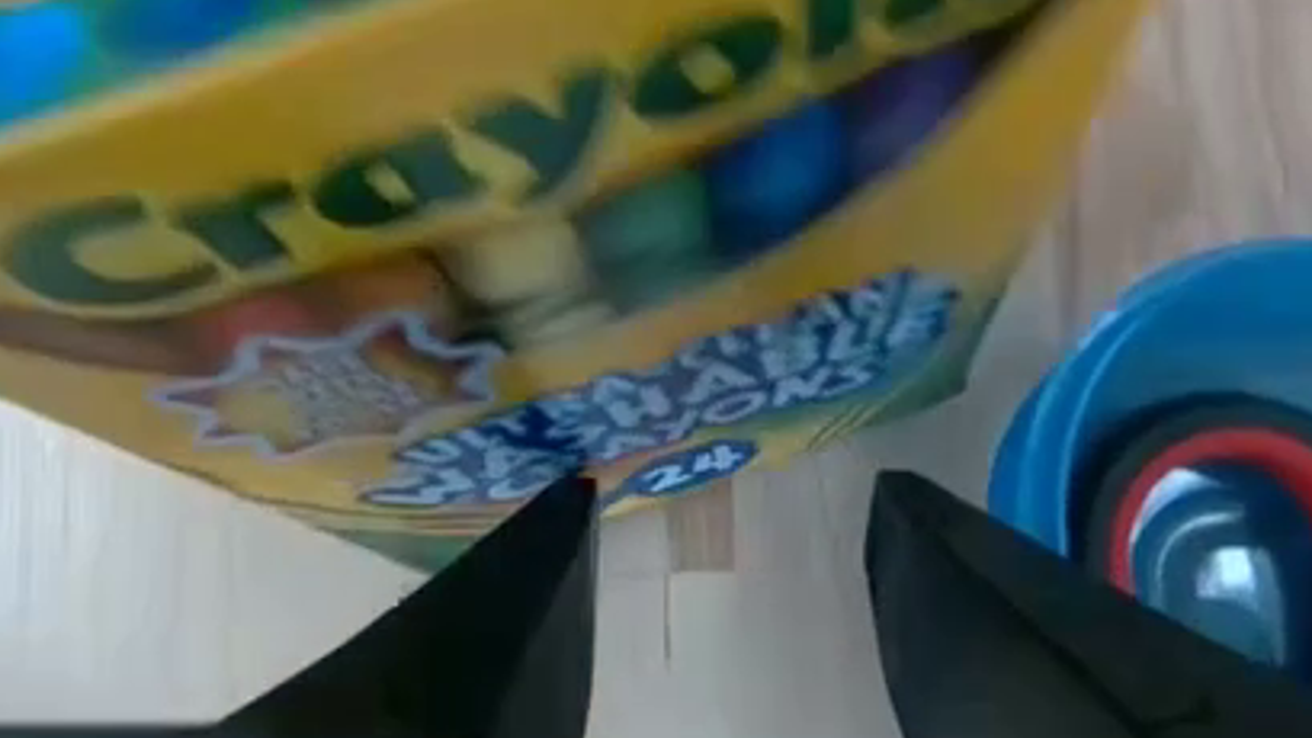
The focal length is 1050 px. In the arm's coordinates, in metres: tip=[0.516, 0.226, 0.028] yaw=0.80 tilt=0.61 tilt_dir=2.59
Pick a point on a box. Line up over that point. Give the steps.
Box: at (473, 117)
Where the gripper would land: (746, 537)
Gap right in the picture ~ -0.008 m
Gap up in the picture ~ 0.015 m
Picture right, in the arm's axes = (cos(yaw), sin(yaw)) = (cos(0.80), sin(0.80)) = (0.697, 0.717)
Picture up, in the arm's axes = (-sin(yaw), cos(yaw)) = (-0.717, 0.697)
Move = gap right * picture right + gap up * picture up = -0.008 * (0.697, 0.717) + 0.015 * (-0.717, 0.697) = (-0.016, 0.005) m
Target = tip + move = (0.516, 0.226) + (-0.016, 0.005) = (0.500, 0.231) m
Distance to move = sqrt((-0.016)**2 + 0.005**2) = 0.017 m
Lined up already (within 0.02 m)? 0.017 < 0.02, so yes
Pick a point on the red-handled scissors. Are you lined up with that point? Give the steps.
Red-handled scissors: at (1255, 547)
Where the gripper would land: (746, 537)
Gap right in the picture ~ 0.062 m
Gap up in the picture ~ -0.002 m
Picture right, in the arm's axes = (cos(yaw), sin(yaw)) = (cos(0.80), sin(0.80)) = (0.697, 0.717)
Picture up, in the arm's axes = (-sin(yaw), cos(yaw)) = (-0.717, 0.697)
Move = gap right * picture right + gap up * picture up = 0.062 * (0.697, 0.717) + (-0.002) * (-0.717, 0.697) = (0.045, 0.043) m
Target = tip + move = (0.516, 0.226) + (0.045, 0.043) = (0.561, 0.269) m
Distance to move = sqrt(0.045**2 + 0.043**2) = 0.062 m
Lined up (within 0.02 m)? 0.062 >= 0.02, so no
